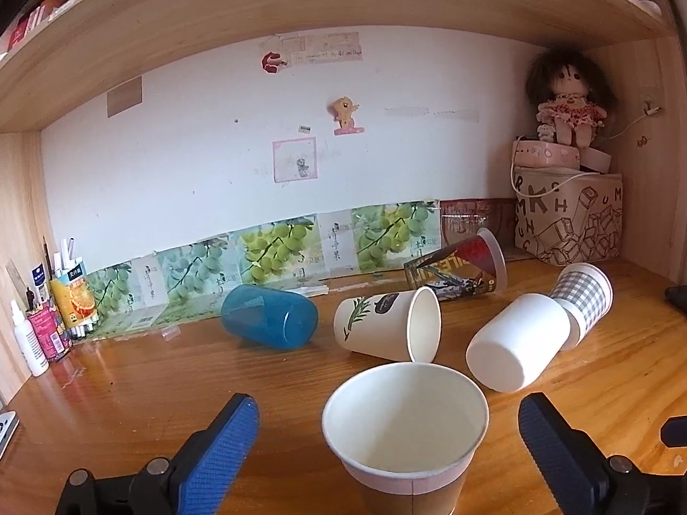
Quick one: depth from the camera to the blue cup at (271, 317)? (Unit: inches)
12.5in
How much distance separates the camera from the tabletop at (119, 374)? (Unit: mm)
308mm
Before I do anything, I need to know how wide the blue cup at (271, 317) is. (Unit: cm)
6.2cm
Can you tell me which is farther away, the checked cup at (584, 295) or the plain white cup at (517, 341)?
The checked cup
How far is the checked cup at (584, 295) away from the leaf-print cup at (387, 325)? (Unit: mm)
193mm
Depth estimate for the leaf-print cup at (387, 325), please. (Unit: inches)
10.6in
